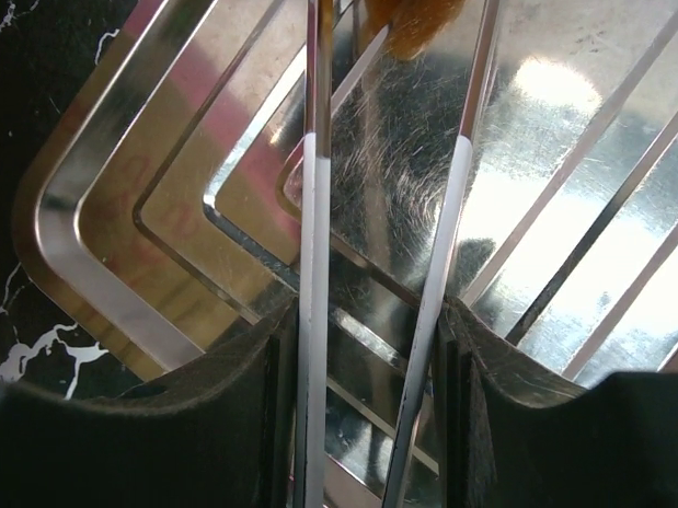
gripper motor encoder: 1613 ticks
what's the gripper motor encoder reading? 1613 ticks
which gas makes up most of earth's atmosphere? nitrogen
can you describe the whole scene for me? a shiny, scratched metal tray with angled grooves sits on a black surface with white veins. two slim gripper fingers, pale in the middle and see-through or shiny toward the tips, stretch up over it from dark mounts at the bottom. there's a blurry orange-brown item at the top, and light is reflecting off the metal.
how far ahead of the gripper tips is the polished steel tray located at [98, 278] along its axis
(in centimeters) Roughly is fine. Approx. 3 cm.
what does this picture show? a gripper with two long, thin fingers is reaching over a shiny metal surface with grooves, with a fuzzy orange-brown thing near the top.
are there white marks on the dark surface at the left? yes, it has white vein-like streaks on it.
